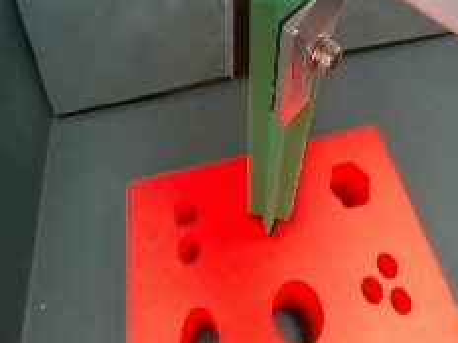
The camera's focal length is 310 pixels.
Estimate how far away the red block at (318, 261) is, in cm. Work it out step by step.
True size ≈ 23.0 cm
Edge pixels: (129, 261), (435, 261)
Size in pixels = 435 − 129 = 306 px
Distance from the camera = focal length × true size ÷ size in pixels = 310 × 23.0 ÷ 306 = 23.3 cm
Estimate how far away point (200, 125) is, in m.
0.35
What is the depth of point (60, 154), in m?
0.34
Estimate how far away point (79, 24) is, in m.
0.34
